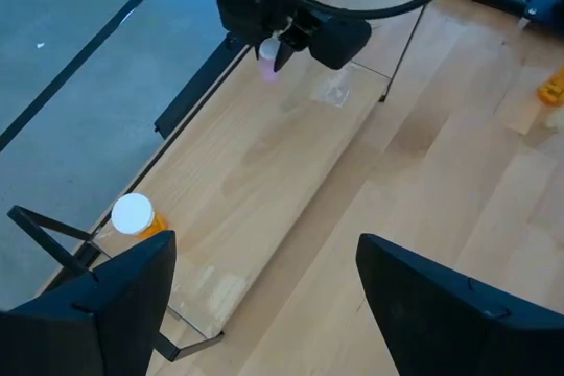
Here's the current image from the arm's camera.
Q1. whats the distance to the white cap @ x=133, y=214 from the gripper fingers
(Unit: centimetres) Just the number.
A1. 28.5

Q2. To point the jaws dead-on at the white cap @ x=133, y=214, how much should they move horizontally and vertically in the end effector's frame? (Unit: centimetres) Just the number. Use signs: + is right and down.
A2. (-12.3, 9.3)

